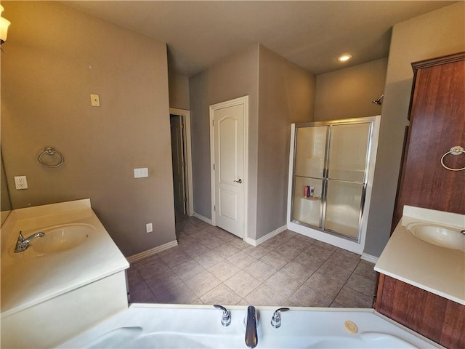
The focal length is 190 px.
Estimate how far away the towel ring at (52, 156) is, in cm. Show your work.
Edges: (37, 157), (64, 157)
Real span: about 24.3 cm
Apparent span = 64 - 37 = 27 px
Depth = focal length * real span / apparent span = 190 * 24.3 / 27 = 171.0 cm
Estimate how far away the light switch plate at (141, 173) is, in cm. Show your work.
Edges: (133, 172), (148, 172)
Real span: about 18.3 cm
Apparent span = 148 - 133 = 15 px
Depth = focal length * real span / apparent span = 190 * 18.3 / 15 = 231.8 cm
